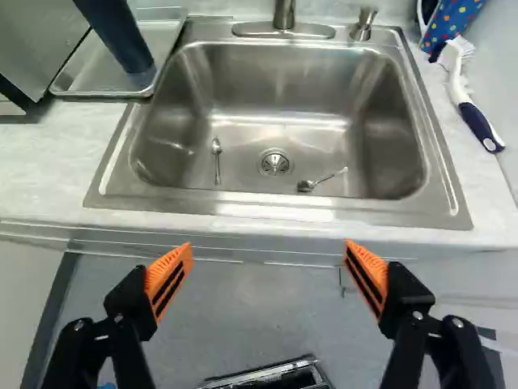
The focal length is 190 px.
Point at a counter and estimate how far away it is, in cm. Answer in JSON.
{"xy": [48, 170], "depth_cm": 35.0}
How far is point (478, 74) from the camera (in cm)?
37.9
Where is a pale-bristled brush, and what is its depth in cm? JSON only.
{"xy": [477, 121], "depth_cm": 34.4}
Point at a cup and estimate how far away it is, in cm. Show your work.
Position in the image: (122, 41)
Edges: (106, 46), (137, 24)
Size in pixels = sqrt((137 - 106)^2 + (46 - 24)^2) = 38 px
Actual size ≈ 7.5 cm
Distance from the camera = focal length * actual size / size in pixels = 190 * 7.5 / 38 = 37.5 cm
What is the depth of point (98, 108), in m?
0.40
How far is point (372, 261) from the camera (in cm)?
14.4
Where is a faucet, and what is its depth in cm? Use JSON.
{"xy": [283, 16], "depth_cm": 46.0}
